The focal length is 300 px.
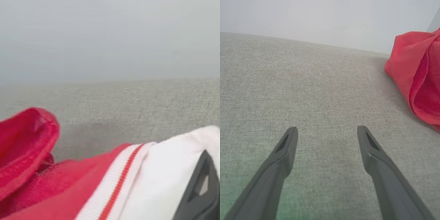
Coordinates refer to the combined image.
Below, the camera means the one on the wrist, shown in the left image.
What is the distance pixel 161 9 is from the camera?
1.413ft

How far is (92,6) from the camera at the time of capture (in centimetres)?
46.1

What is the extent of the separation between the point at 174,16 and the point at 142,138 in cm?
23.4

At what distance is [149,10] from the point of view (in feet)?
1.440

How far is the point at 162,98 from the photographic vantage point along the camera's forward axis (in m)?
0.302

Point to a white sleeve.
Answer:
[170, 177]

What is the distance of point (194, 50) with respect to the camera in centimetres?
47.6

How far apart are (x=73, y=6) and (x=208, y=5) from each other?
0.634 feet

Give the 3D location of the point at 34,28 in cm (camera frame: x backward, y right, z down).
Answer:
(-52.3, -10.9, -12.5)

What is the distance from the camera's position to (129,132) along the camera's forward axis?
0.291m

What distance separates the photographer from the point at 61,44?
0.537m

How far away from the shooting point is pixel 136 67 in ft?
1.770

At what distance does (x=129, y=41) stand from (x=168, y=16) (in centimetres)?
8.3

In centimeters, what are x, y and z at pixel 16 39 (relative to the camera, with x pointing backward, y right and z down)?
(-55.1, -14.2, -11.3)
